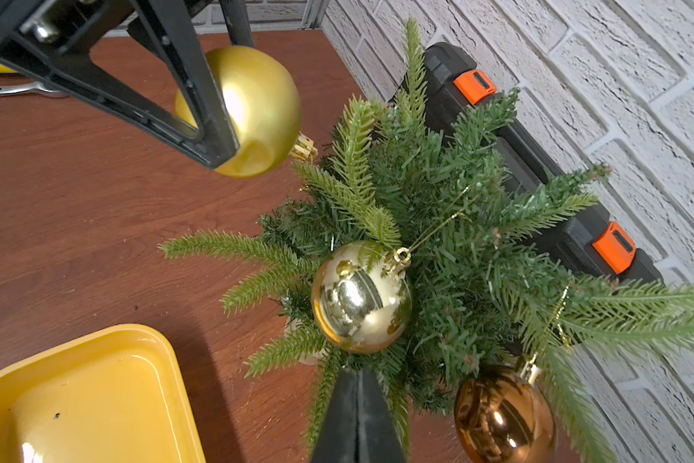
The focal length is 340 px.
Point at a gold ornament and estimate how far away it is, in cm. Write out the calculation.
Pixel: (503, 415)
Edge pixels: (467, 453), (544, 397)
Size in pixels = √((544 − 467)² + (453 − 397)²) = 95 px
Actual size ≈ 4.6 cm
Distance = focal length × actual size / size in pixels = 340 × 4.6 / 95 = 16.5 cm
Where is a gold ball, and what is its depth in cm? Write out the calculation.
Pixel: (360, 293)
Edge pixels: (313, 306), (409, 289)
Size in pixels = √((409 − 313)² + (306 − 289)²) = 97 px
Actual size ≈ 5.4 cm
Distance = focal length × actual size / size in pixels = 340 × 5.4 / 97 = 18.9 cm
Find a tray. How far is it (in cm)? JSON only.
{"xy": [73, 430], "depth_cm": 33.8}
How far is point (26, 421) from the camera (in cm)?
32.8
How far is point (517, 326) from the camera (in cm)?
20.2
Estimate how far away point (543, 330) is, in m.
0.196
